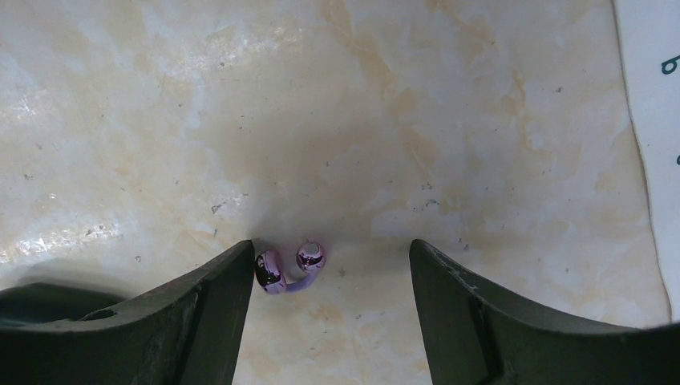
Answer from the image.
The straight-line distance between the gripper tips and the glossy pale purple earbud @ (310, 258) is 1.1 centimeters.
